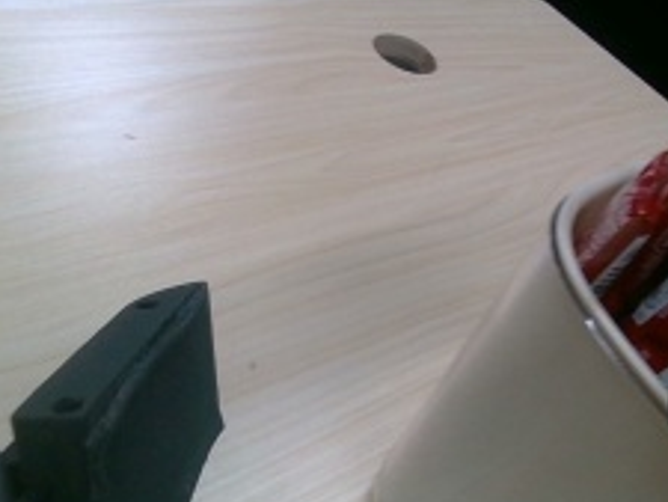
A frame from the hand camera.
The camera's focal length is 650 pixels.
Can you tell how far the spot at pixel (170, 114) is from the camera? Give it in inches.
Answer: 13.6
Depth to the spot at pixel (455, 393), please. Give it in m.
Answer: 0.175
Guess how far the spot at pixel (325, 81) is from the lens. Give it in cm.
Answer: 41.2
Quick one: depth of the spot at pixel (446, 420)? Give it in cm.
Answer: 17.7
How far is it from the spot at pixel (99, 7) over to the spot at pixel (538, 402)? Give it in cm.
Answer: 35.7
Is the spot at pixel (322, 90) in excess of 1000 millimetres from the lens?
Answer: nope
